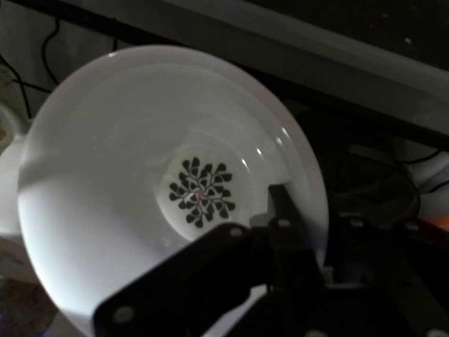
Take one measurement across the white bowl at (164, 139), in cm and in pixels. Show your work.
Physical span ≈ 13.9 cm
Edge pixels: (20, 220), (300, 129)
Span in pixels = √((300 − 20)² + (220 − 129)²) = 294 px
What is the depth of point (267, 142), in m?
0.16
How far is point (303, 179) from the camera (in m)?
0.14
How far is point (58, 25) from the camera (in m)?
0.21
